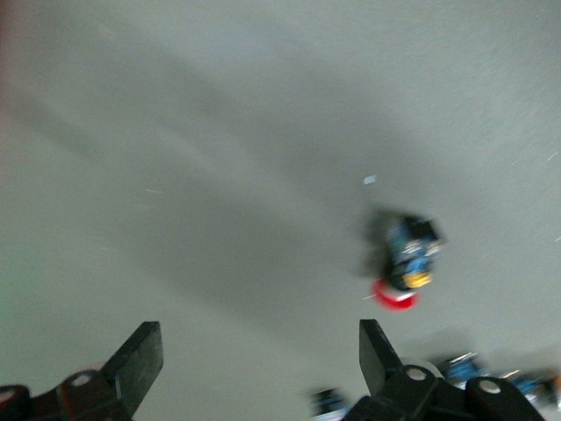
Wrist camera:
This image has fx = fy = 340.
Work out whether pixel <153, 331> or pixel <449, 52> is the more distant one.
(A) pixel <153, 331>
(B) pixel <449, 52>
(B)

How far back from the lens is pixel <35, 70>?
(A) 38.2 cm
(B) 23.1 cm
(B)

Estimate the distance between the camera and pixel <410, 217>.
(A) 60.9 cm
(B) 28.2 cm
(B)

Along the viewing direction, how far away is pixel <102, 30>?
(A) 21.5 cm
(B) 11.0 cm
(A)

